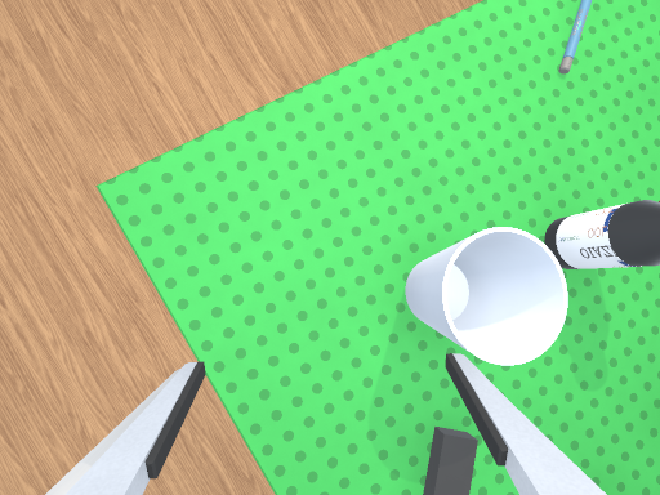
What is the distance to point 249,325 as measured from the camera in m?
0.306

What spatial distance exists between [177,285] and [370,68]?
0.843 feet

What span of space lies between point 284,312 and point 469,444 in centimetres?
18.9

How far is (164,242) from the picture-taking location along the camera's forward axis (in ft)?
0.987

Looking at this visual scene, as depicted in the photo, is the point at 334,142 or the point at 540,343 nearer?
the point at 540,343

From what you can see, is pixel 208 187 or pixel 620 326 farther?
pixel 620 326

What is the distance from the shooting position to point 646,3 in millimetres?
403

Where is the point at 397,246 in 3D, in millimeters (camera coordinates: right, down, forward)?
(60, -1, 332)

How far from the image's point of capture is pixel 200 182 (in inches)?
12.20

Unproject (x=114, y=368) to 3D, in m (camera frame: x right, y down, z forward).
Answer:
(-0.660, 0.369, 1.138)

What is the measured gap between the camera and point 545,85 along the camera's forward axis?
1.224 feet

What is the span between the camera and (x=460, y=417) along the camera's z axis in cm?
32.7

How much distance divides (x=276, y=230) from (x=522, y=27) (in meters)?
0.322

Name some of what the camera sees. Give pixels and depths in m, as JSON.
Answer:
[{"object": "cup", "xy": [493, 295], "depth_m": 0.306}, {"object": "bottle", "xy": [607, 237], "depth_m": 0.290}, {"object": "block", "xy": [450, 463], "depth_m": 0.304}, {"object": "pen", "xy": [575, 36], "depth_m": 0.373}]

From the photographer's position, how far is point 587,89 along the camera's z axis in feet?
1.248

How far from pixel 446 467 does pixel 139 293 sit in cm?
110.9

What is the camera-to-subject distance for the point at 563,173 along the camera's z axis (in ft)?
1.204

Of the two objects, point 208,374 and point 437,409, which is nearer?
point 208,374
